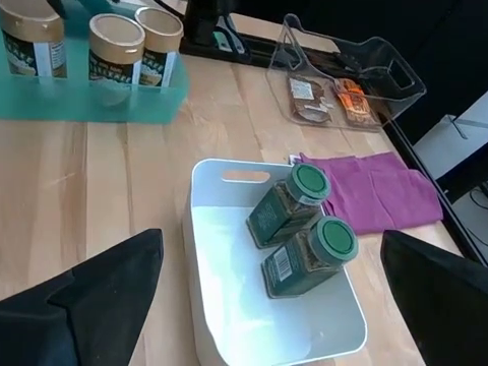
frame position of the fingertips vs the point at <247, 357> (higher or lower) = Higher
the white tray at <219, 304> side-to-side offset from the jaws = Left 3.2 centimetres
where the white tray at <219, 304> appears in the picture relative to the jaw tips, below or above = Below
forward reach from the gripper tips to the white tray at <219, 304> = 17.3 centimetres
